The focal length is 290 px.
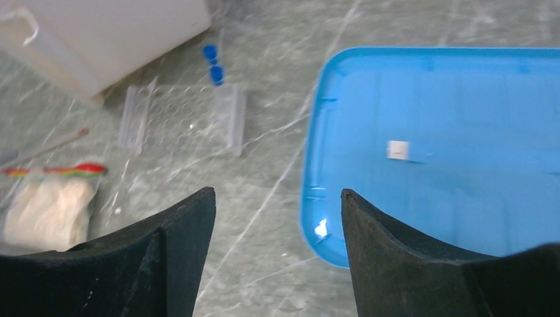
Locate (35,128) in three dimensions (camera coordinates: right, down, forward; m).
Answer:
(-0.325, -0.040, 0.395)

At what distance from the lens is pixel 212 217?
144mm

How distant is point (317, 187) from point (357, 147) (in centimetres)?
6.0

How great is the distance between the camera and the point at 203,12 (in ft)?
1.15

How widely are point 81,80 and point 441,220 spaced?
38.9 cm

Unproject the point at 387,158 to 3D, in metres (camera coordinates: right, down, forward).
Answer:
(0.110, 0.000, 0.298)

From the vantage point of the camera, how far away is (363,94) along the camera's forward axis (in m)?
0.33

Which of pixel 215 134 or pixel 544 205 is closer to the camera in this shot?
pixel 544 205

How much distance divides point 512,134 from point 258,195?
10.38 inches

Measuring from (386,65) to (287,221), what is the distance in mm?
209

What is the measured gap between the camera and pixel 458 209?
26.8cm

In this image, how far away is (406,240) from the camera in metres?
0.08

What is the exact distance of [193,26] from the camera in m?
0.36

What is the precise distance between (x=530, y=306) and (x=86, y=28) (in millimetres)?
356

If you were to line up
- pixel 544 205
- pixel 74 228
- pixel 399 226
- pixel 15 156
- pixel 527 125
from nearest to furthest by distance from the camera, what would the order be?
1. pixel 399 226
2. pixel 544 205
3. pixel 527 125
4. pixel 74 228
5. pixel 15 156

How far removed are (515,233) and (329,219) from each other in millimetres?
163

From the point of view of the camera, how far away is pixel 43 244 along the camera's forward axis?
0.33 meters

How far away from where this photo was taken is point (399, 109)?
31.3 centimetres

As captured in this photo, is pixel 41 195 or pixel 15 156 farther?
pixel 15 156

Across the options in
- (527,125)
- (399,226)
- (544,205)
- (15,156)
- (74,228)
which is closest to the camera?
(399,226)

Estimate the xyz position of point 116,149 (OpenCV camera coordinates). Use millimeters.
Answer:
(-203, -12, 369)

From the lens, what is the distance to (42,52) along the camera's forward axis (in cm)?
24.6
